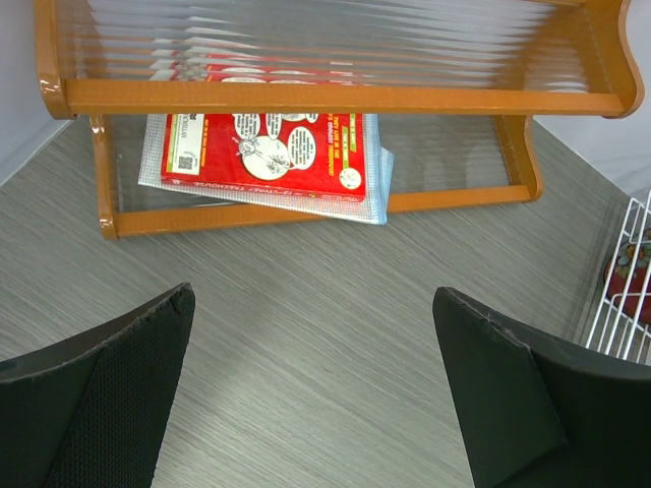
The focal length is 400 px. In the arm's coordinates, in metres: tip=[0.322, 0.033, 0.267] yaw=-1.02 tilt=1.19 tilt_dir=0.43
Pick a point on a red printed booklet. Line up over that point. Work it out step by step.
Red printed booklet: at (292, 155)
Spot straight below the gripper: (242, 339)
Offset right in the image ≈ 0.033 m
Offset up in the image ≈ 0.176 m
Image right, in the arm's axes = (cos(yaw), sin(yaw)) = (cos(-1.02), sin(-1.02)) = (0.523, -0.852)
Image up, in the arm's axes = (-sin(yaw), cos(yaw)) = (0.852, 0.523)
Move = offset right × image right + offset up × image up = 0.033 × (0.523, -0.852) + 0.176 × (0.852, 0.523) = (0.167, 0.064) m
Target = tip + move = (0.322, 0.033) + (0.167, 0.064) = (0.489, 0.097) m
Distance to move = √(0.167² + 0.064²) = 0.179 m
Lined up before the move (within 0.02 m)? 0.179 ≥ 0.02, so no
